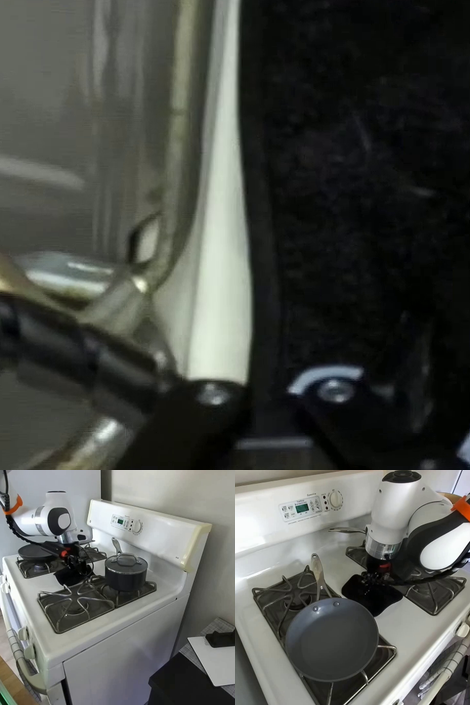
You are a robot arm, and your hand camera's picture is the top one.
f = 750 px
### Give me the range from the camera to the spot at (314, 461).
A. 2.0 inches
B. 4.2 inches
B.

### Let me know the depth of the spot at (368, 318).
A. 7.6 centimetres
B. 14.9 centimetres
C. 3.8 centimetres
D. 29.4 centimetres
B.

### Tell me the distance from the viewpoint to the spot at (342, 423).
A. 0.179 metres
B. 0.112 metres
B.

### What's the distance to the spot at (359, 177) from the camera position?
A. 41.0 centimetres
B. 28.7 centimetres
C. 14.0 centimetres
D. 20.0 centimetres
C.

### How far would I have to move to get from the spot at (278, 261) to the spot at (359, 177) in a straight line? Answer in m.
0.023 metres

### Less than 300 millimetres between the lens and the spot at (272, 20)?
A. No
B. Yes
B.

